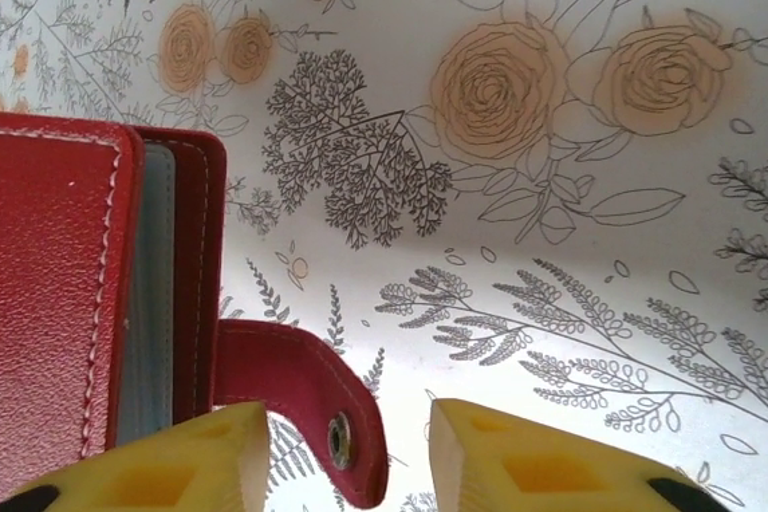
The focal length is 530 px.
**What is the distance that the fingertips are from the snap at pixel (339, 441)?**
0.5 cm

